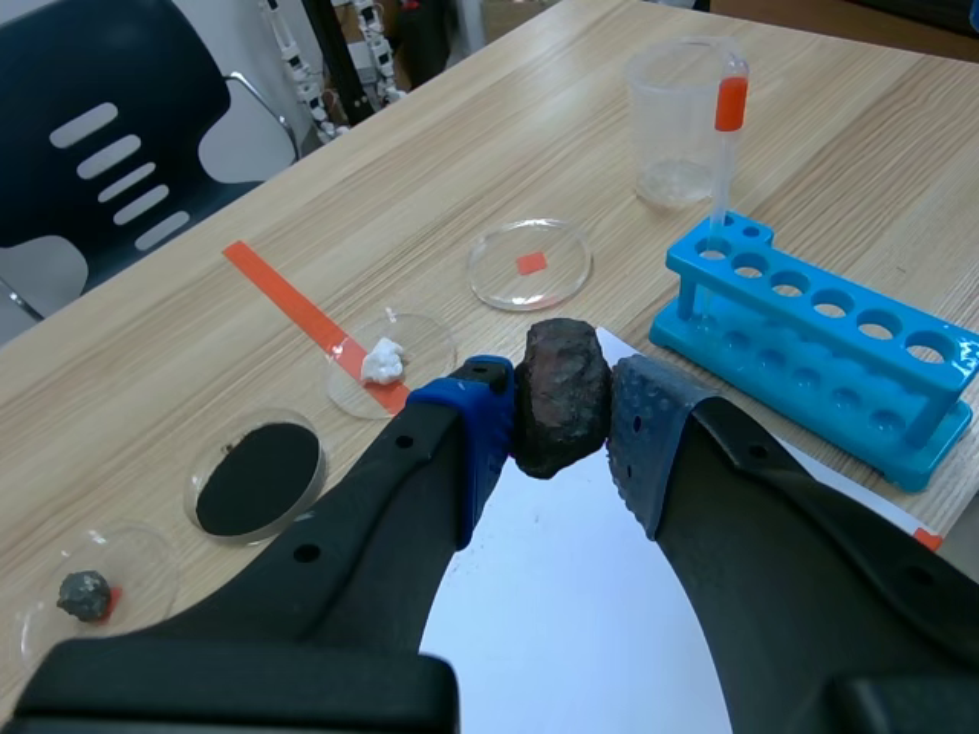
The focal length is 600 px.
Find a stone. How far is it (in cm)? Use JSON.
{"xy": [562, 373], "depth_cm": 11.9}
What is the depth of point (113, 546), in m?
0.363
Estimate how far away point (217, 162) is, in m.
1.255
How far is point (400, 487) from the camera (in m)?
0.091
